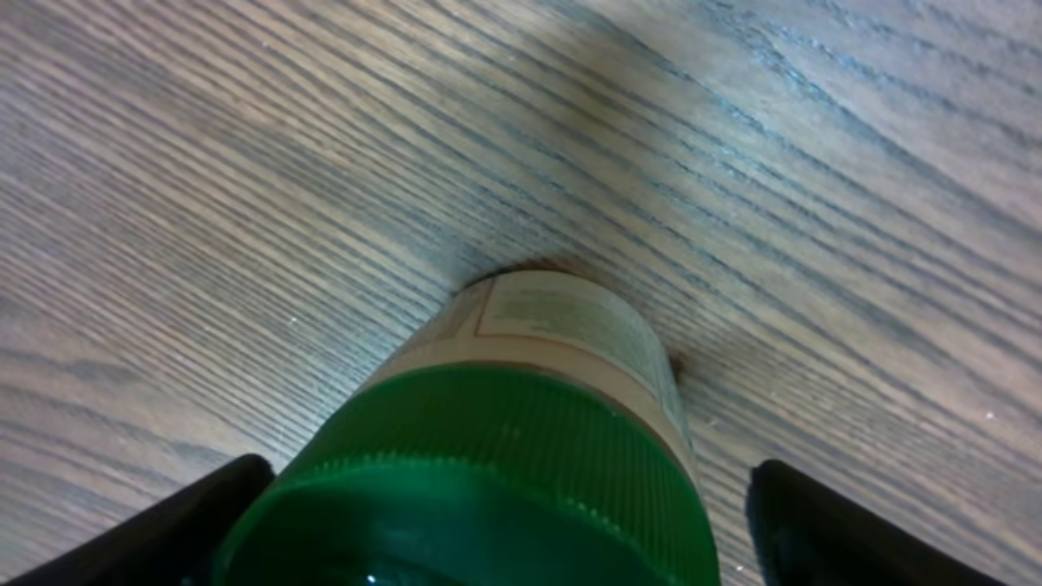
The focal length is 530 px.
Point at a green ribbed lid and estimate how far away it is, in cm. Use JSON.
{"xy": [476, 479], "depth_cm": 5.3}
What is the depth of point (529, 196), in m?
0.129
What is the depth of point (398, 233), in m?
0.138
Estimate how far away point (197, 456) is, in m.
0.170
